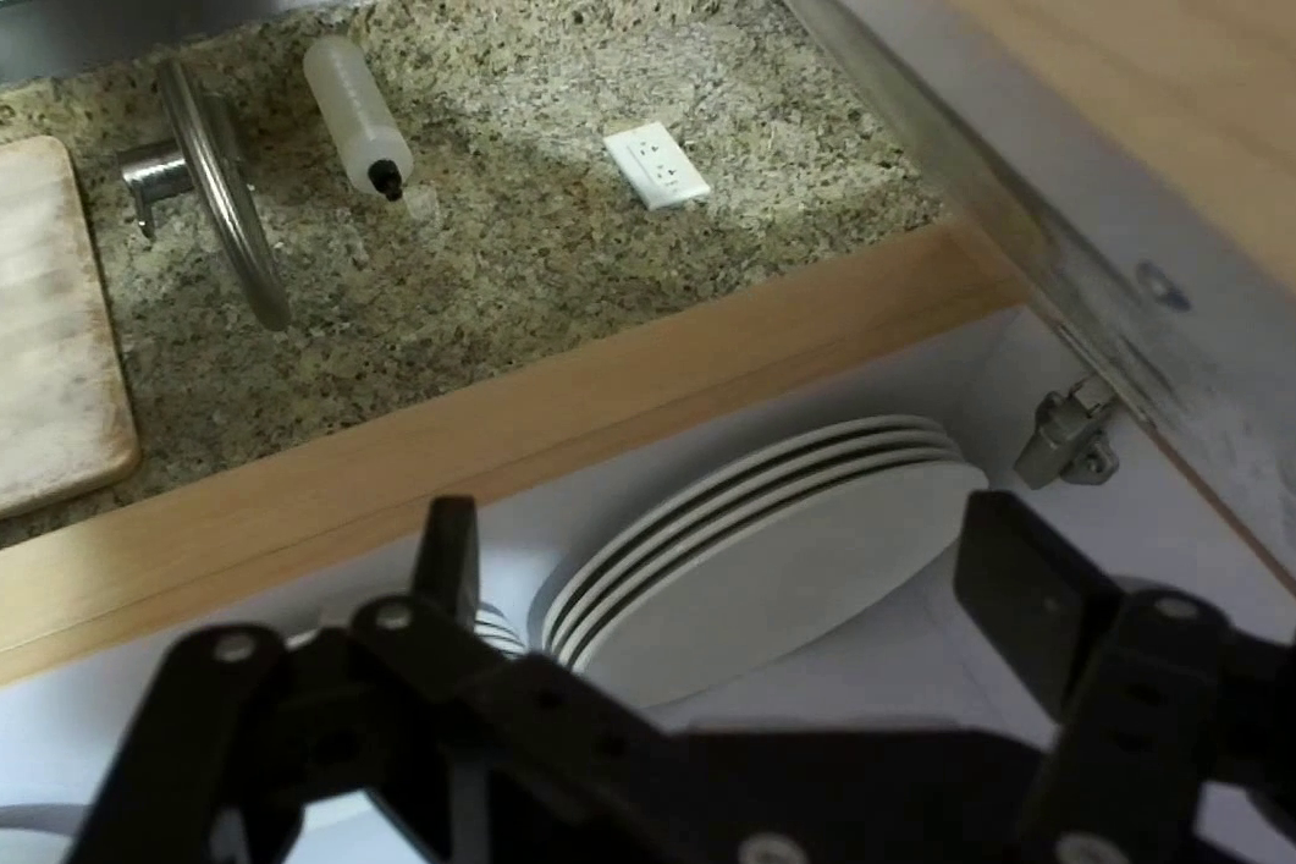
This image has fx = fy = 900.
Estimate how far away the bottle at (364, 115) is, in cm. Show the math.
True size: about 5.9 cm
Opposite edges: (330, 132), (386, 105)
Size in pixels = sqrt((386 - 330)^2 + (132 - 105)^2) = 62 px
Depth = focal length * true size / size in pixels = 900 * 5.9 / 62 = 85.6 cm
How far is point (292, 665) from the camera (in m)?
0.111
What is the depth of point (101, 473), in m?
0.678
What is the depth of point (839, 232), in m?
0.865
